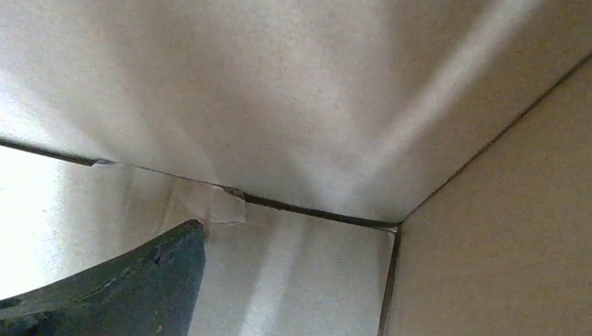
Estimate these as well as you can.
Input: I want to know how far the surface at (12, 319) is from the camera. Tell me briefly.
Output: Maybe 2.5 in.
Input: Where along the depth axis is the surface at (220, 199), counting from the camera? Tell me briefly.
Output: Around 6.5 in.
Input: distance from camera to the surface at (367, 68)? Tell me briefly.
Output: 3.3 in from the camera.
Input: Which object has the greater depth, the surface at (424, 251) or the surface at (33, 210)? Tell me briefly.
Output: The surface at (33, 210) is farther.
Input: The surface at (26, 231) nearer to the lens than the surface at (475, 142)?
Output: no
